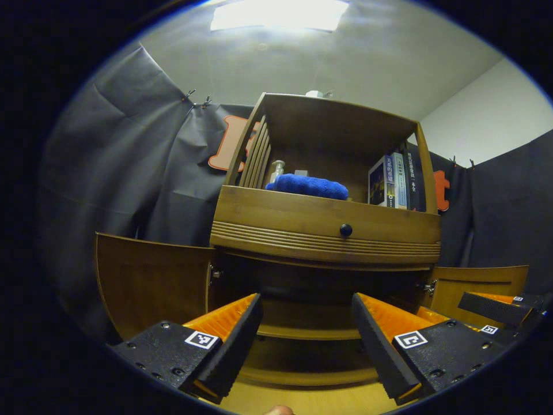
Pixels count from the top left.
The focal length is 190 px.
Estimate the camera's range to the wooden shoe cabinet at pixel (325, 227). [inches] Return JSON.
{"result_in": 13.4}
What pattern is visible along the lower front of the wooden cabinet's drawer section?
It has a series of parallel horizontal grooves.
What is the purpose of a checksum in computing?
A checksum is used to detect errors in stored or transmitted data.
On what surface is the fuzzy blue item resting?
A wooden cabinet shelf
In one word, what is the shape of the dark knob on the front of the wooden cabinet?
Round
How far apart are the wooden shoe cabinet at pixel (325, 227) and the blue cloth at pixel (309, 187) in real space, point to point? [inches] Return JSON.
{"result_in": 4.7}
